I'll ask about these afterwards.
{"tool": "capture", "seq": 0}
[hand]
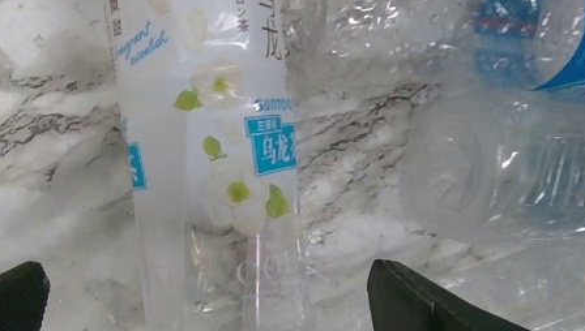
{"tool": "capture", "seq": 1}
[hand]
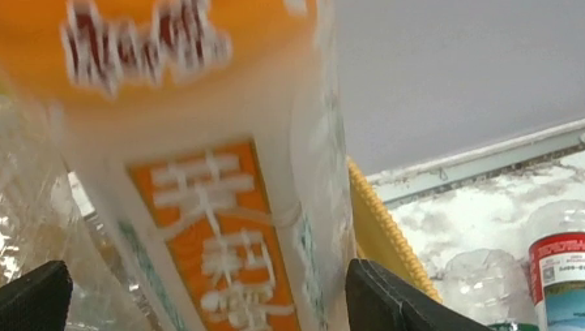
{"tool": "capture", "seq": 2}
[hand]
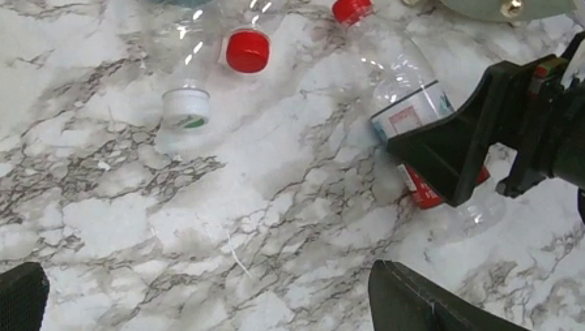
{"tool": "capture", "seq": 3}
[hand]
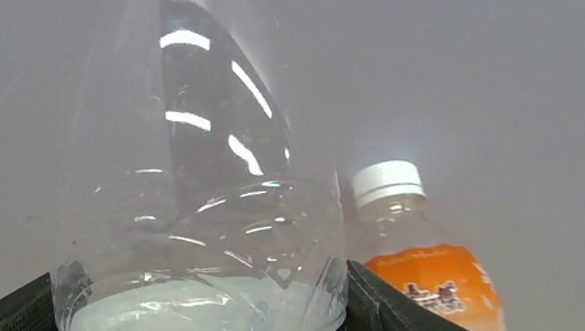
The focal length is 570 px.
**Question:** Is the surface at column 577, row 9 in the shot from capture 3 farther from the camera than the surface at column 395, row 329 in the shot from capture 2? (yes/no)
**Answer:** yes

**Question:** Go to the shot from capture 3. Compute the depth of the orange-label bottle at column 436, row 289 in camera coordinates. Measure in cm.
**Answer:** 20.9 centimetres

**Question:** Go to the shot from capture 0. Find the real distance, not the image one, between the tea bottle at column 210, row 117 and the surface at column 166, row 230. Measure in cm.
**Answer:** 4.1 centimetres

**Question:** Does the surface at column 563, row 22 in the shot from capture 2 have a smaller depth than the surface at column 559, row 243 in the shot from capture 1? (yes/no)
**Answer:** no

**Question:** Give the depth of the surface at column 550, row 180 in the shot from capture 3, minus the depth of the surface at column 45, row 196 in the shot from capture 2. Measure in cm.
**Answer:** -7.5 centimetres

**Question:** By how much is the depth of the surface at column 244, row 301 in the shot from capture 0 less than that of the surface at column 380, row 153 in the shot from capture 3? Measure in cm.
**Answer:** 7.6 centimetres

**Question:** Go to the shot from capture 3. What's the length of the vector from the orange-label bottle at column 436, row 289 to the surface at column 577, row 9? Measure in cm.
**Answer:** 12.4 centimetres

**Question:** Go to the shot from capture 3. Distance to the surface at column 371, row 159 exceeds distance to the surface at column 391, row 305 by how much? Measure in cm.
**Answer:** 15.5 centimetres

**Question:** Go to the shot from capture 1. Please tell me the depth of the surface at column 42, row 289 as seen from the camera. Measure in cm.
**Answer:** 12.1 centimetres

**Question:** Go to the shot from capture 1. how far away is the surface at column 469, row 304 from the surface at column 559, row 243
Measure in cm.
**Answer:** 10.0 centimetres

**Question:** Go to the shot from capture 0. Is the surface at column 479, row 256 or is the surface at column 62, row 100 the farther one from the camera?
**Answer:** the surface at column 479, row 256

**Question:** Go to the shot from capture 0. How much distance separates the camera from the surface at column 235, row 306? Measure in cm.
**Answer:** 18.6 centimetres

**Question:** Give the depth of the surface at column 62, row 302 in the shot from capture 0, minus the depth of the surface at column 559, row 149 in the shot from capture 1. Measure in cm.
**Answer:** -38.5 centimetres

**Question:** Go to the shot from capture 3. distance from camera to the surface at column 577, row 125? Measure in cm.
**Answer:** 26.7 centimetres

